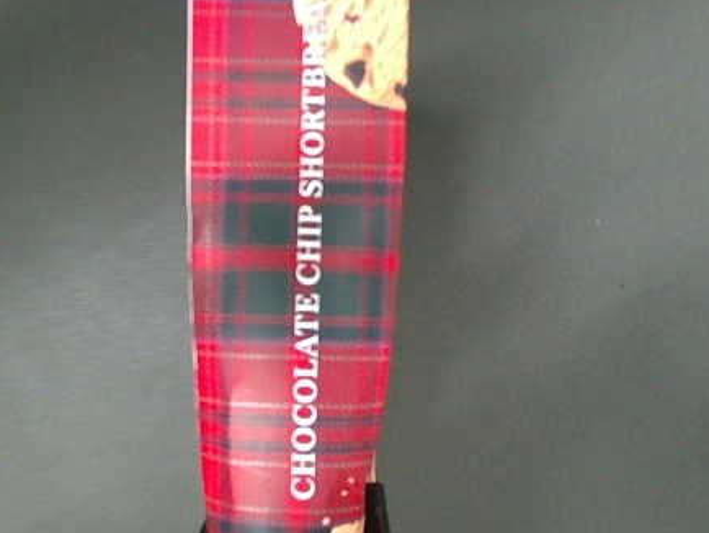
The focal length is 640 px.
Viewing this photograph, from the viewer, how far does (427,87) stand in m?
0.23

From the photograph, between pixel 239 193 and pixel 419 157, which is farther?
pixel 419 157

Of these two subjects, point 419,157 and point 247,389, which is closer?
point 247,389

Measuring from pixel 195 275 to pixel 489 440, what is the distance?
0.14 meters

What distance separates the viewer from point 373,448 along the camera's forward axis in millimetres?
122

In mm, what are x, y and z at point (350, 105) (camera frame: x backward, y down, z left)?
(-117, -29, 1)

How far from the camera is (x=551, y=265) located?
227mm

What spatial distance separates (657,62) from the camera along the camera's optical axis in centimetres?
22.8

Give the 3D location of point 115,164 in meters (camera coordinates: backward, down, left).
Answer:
(-0.229, -0.037, 0.086)

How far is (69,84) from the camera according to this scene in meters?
0.23

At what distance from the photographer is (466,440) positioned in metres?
0.23

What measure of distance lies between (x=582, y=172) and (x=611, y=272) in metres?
0.04

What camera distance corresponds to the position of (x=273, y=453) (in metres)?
0.12

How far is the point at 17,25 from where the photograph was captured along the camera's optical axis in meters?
0.23

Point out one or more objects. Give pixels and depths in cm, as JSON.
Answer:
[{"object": "box", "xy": [298, 249], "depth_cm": 12.0}]

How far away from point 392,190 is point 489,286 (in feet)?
0.38

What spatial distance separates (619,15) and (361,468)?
0.19m

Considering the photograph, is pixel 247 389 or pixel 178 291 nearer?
pixel 247 389
